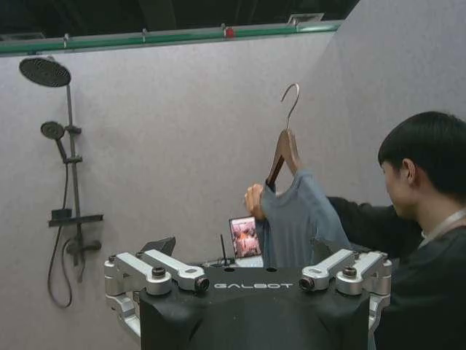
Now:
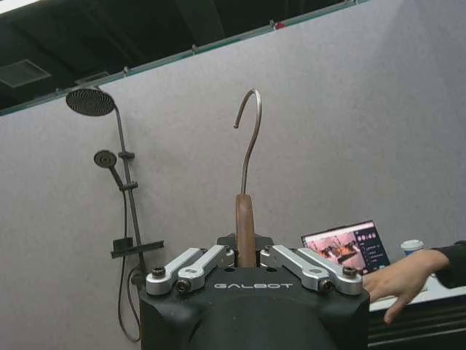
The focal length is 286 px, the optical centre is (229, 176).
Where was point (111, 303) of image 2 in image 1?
[40, 271]
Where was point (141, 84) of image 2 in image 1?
[96, 62]
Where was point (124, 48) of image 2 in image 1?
[65, 12]
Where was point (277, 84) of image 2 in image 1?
[223, 88]
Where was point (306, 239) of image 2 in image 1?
[232, 222]
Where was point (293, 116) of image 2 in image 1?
[234, 118]
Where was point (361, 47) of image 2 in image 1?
[294, 72]
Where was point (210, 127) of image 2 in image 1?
[159, 116]
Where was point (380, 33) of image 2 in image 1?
[309, 64]
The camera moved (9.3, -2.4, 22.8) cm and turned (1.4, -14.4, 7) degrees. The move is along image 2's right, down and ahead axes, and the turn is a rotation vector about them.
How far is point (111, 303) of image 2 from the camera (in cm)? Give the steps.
Match in image 1: (40, 271)
Lens distortion: small
With the camera's turn undone = (40, 271) rotated by (-1.4, 14.4, -7) degrees = (140, 283)
Disparity in x = 140 - 111 = 29 px
Pixels from centre = 140 - 229 = -89 px
Depth = (focal length * move right - pixels from centre * move ahead) / disparity = (286 * 9.3 - (-89) * 22.8) / 29 = (2659.8 - (-2029.2)) / 29 = 4689 / 29 = 161.7 cm
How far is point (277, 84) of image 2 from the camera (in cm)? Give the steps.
Match in image 1: (223, 88)
Lens distortion: small
With the camera's turn undone = (223, 88) rotated by (-1.4, 14.4, -7) degrees = (285, 91)
Disparity in x = 285 - 277 = 8 px, too small to triangulate
Depth ~ 164.5 cm
